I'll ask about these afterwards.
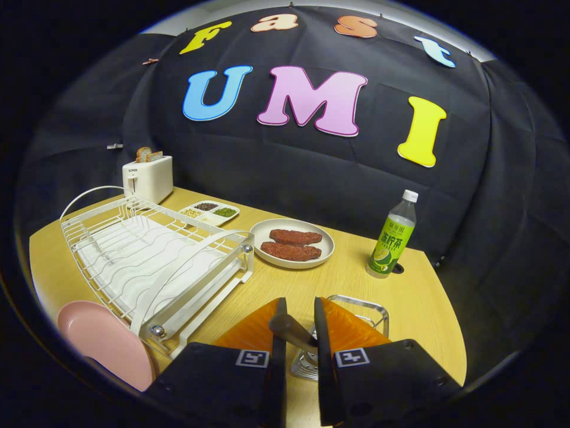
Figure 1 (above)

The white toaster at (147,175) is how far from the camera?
45.3 centimeters
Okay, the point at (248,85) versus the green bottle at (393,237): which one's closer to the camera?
the green bottle at (393,237)
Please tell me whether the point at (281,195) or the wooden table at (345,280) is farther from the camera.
the point at (281,195)
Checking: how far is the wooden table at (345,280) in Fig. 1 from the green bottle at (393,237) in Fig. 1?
13.2 centimeters
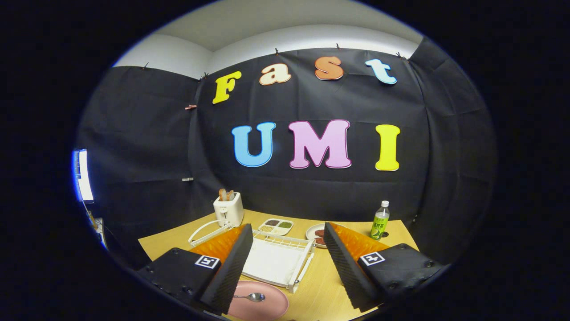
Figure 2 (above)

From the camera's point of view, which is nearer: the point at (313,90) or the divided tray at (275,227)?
the divided tray at (275,227)
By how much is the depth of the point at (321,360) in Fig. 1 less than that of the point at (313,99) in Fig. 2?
70.0 centimeters
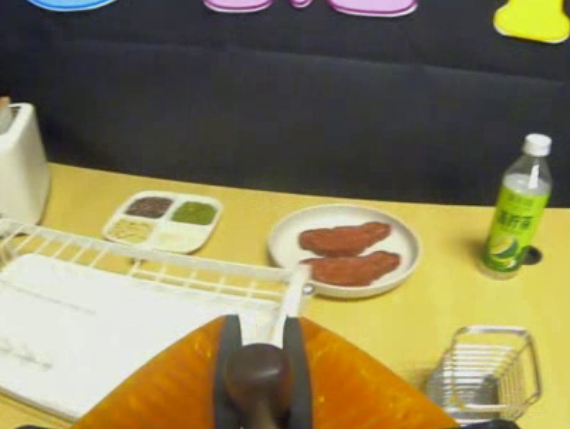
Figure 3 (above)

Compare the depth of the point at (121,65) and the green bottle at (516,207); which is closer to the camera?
the green bottle at (516,207)
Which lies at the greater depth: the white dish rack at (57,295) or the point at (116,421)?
the white dish rack at (57,295)
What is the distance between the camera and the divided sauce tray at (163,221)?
65.0 centimeters
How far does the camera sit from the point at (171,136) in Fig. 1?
68.9 centimeters
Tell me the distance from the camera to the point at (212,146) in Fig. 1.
66.8 centimeters
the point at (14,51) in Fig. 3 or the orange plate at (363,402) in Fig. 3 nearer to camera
the orange plate at (363,402) in Fig. 3
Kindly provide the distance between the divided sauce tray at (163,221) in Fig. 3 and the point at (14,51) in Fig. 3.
49.0 centimeters
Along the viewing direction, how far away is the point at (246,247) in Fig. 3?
62.1 centimeters
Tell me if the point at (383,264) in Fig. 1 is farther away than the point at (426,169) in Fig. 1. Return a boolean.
false
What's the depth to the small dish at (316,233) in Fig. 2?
58.7 centimeters
